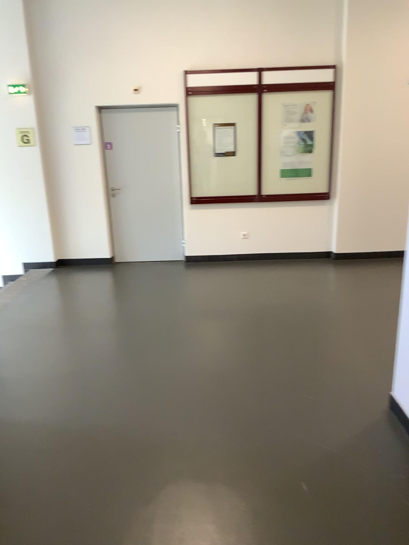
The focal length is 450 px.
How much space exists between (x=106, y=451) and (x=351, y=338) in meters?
2.14

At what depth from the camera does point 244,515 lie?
1.94 meters

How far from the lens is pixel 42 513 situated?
1979mm

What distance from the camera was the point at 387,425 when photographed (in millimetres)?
2500

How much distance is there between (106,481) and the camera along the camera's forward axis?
2.15 metres

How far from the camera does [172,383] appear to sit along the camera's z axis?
9.86ft

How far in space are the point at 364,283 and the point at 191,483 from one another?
11.2 feet

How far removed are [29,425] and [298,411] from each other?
1.56m

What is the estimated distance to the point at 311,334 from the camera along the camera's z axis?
3.71m

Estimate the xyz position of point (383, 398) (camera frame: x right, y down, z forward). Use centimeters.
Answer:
(111, 81, 278)

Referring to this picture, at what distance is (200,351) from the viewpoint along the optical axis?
347cm

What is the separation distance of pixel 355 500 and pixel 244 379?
1.15 meters

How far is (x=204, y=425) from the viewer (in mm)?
2551

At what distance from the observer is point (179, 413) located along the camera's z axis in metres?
2.67

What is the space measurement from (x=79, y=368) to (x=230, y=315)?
1.50 meters

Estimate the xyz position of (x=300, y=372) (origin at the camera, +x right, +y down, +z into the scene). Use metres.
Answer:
(0.67, 0.73, 3.11)

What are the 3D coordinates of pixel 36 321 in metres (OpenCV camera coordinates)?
(-1.54, 0.51, 4.15)

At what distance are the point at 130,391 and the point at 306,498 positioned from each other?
132 cm
